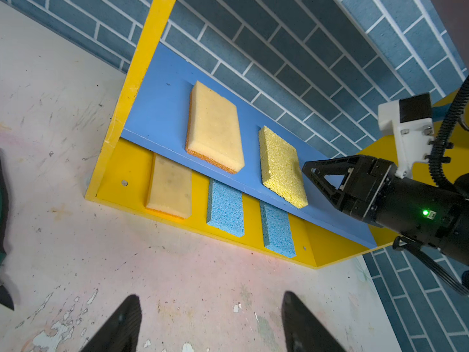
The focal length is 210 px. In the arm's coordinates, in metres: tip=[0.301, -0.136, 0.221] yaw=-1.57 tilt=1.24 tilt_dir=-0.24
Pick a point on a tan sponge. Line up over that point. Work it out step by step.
Tan sponge: pixel (170, 186)
Going straight down, the gripper lands at: (91, 343)
Gap right in the image ≈ 0.048 m
Gap up in the image ≈ 0.190 m
Image right, in the arm's axes = (cos(yaw), sin(yaw)) = (cos(-1.57), sin(-1.57)) = (0.001, -1.000)
Image up, in the arm's axes = (-sin(yaw), cos(yaw)) = (1.000, 0.001)
Move = gap right × image right + gap up × image up = 0.048 × (0.001, -1.000) + 0.190 × (1.000, 0.001) = (0.190, -0.048) m
Goal = tip + move = (0.301, -0.136) + (0.190, -0.048) = (0.491, -0.184) m
Distance to move = √(0.190² + (-0.048)²) = 0.196 m
Lined up already (within 0.02 m)? 0.196 ≥ 0.02, so no
